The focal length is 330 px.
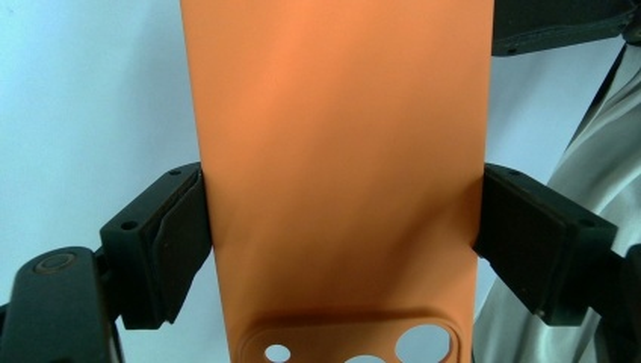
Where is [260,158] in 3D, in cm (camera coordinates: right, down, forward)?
(-1.5, -0.6, 8.1)

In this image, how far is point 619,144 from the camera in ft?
0.78

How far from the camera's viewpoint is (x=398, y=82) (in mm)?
77

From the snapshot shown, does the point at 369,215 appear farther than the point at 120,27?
No

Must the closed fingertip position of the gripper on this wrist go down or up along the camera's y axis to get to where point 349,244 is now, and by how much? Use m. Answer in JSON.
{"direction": "down", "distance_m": 0.021}

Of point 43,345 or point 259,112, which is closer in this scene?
point 43,345

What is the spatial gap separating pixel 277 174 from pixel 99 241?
116 mm

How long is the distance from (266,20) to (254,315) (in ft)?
0.25

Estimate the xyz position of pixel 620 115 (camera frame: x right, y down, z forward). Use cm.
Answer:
(22.8, -5.0, 24.8)

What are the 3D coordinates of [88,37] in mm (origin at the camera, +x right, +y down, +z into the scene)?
(-95, -59, 132)

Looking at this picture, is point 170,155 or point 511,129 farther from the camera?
point 511,129

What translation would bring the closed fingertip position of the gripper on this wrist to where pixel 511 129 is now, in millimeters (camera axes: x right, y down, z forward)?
(100, -24, 70)

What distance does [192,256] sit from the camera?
0.08 meters

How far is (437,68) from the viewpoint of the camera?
7.7 centimetres

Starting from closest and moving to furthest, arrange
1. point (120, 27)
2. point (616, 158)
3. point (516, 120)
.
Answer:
point (120, 27), point (516, 120), point (616, 158)

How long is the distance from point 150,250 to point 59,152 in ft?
0.37

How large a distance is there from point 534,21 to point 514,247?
0.235 ft

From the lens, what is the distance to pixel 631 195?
0.22 meters

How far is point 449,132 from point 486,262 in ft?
0.46

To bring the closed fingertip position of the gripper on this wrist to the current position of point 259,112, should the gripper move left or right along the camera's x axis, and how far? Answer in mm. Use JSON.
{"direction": "left", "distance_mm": 19}

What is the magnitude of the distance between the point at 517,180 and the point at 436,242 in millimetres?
24

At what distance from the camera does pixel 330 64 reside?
2.99 inches

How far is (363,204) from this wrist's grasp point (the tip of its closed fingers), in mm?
28

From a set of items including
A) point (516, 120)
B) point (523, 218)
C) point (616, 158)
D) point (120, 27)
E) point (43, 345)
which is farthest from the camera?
point (616, 158)

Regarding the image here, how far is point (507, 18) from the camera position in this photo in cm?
10.2

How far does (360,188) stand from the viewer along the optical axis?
0.08 metres

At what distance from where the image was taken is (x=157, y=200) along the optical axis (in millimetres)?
70
